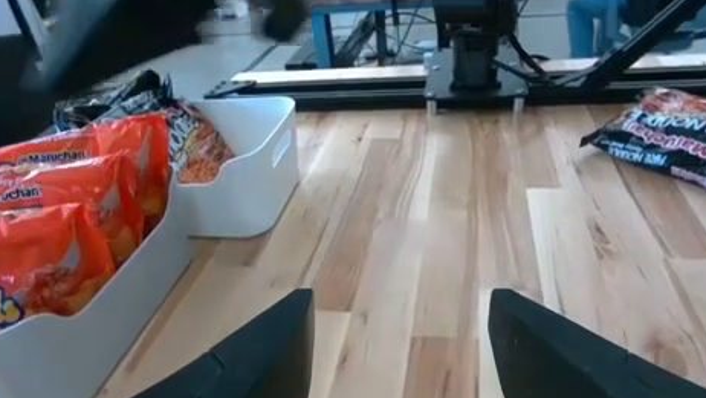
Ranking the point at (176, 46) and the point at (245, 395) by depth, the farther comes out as the point at (176, 46).
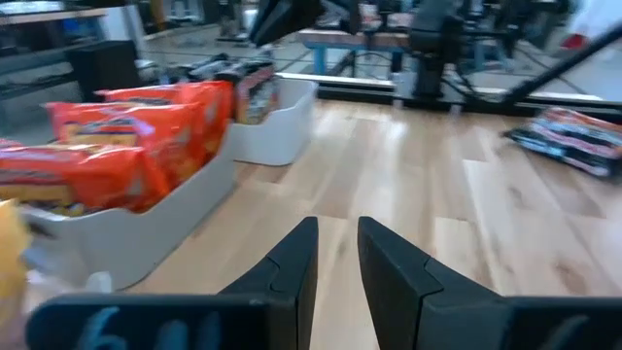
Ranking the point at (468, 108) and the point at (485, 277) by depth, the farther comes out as the point at (468, 108).
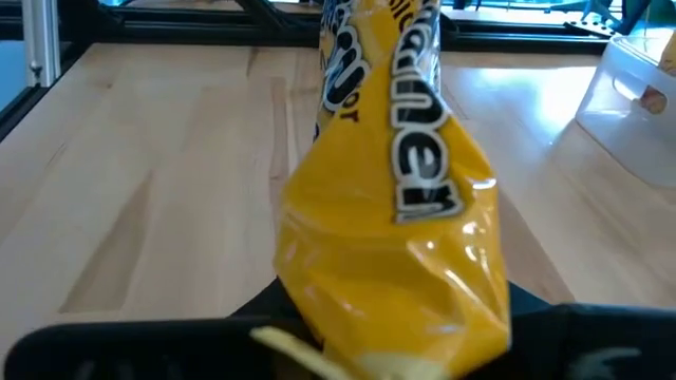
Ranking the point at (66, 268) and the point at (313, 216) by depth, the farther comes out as the point at (66, 268).
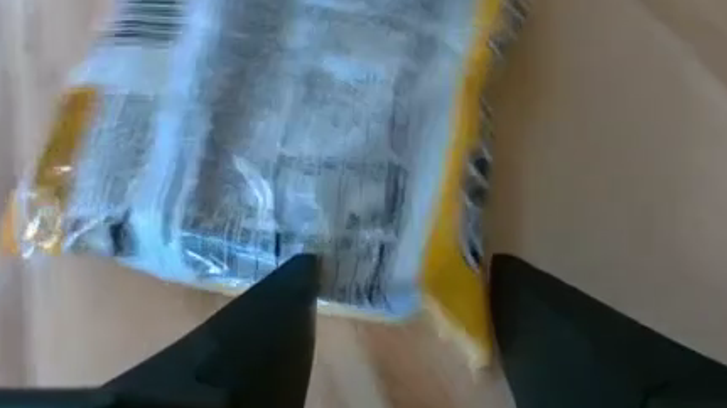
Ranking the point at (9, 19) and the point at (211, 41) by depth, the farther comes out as the point at (9, 19).
